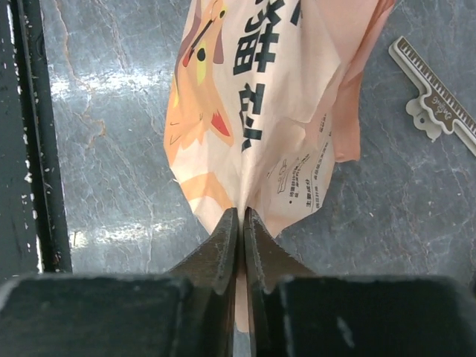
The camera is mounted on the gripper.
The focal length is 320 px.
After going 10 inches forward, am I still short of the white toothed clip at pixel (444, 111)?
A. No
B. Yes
A.

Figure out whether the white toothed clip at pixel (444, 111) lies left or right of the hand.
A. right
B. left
A.

